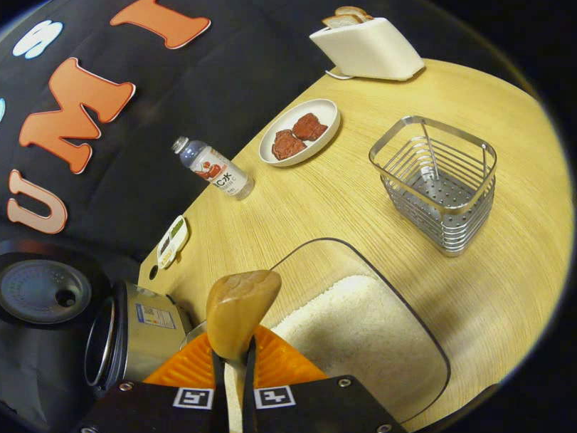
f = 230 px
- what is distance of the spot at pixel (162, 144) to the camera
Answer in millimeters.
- Roughly 574 mm from the viewpoint.
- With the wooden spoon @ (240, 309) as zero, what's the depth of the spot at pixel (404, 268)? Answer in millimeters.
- Around 120 mm deeper.
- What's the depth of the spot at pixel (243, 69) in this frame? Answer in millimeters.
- 524 mm from the camera.
